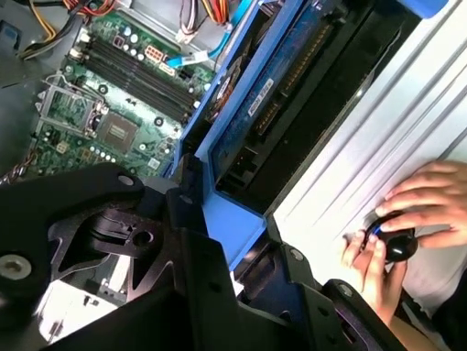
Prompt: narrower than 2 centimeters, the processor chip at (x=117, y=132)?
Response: no

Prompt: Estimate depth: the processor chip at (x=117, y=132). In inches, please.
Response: Maybe 17.8 inches.

